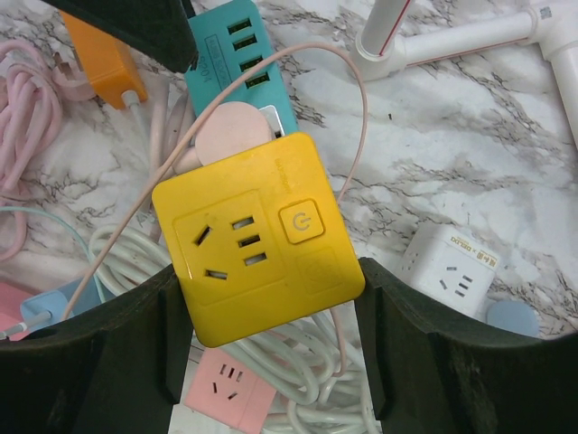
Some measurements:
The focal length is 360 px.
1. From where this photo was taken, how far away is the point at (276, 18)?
34.3 cm
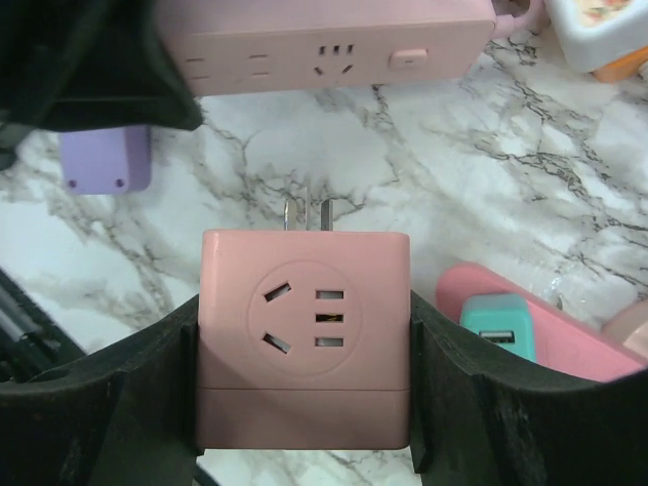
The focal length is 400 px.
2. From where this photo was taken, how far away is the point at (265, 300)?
10.9 cm
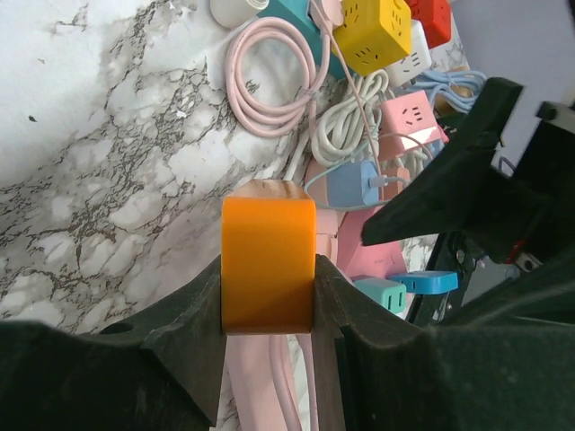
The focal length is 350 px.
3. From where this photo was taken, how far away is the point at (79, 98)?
22.9 cm
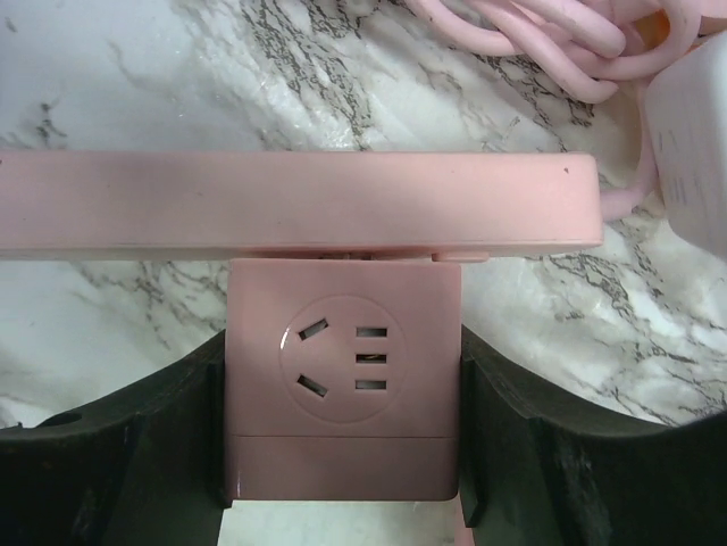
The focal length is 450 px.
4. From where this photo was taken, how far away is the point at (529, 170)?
11.8 cm
